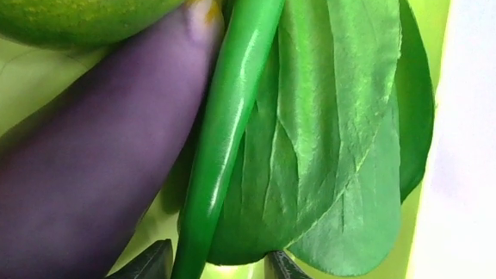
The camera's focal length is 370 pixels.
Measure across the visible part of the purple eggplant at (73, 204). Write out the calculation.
Actual span ≈ 4.6 cm
Endpoints: (16, 125), (115, 260)
Span in pixels = √((115 - 16)² + (260 - 125)²) = 167 px
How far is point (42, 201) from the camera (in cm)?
9.0
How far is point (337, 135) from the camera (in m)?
0.129
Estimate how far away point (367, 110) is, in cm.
13.0
